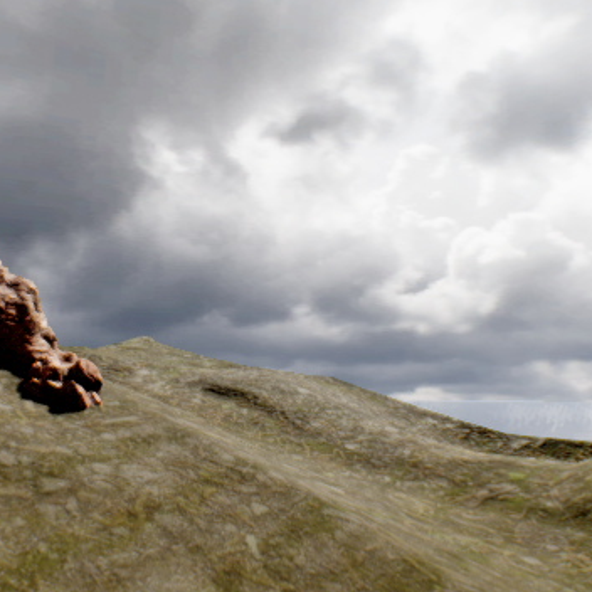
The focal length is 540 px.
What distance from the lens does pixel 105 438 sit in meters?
19.3

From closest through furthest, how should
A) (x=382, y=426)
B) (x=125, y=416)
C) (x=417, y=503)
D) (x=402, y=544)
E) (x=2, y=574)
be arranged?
(x=2, y=574) < (x=402, y=544) < (x=125, y=416) < (x=417, y=503) < (x=382, y=426)

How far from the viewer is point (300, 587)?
48.9 ft

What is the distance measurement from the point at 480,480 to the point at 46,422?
24743 mm

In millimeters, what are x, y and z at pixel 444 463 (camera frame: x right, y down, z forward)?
(8623, 9796, 35898)

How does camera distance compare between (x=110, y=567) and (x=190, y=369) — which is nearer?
(x=110, y=567)

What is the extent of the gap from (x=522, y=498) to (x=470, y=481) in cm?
278

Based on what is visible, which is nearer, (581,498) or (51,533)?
(51,533)

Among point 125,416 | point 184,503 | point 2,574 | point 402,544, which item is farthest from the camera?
point 125,416

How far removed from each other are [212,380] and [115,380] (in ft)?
28.2

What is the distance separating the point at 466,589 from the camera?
17.1m

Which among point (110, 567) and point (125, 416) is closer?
point (110, 567)

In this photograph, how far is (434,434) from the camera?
55.1 meters

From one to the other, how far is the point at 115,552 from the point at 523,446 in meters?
50.4

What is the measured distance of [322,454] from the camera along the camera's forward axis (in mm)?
36077

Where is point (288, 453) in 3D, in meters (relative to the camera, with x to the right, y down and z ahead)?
(-0.76, 9.29, 34.59)

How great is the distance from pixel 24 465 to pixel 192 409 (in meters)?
25.2

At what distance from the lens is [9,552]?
12.6m

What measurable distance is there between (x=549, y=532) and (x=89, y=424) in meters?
21.6

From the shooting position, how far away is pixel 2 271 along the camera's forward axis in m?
25.1

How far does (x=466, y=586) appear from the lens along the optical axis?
17.4 m

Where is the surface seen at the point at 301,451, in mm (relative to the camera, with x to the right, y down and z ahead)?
(51, 9616, 36310)

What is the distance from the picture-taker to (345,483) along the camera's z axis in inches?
1173
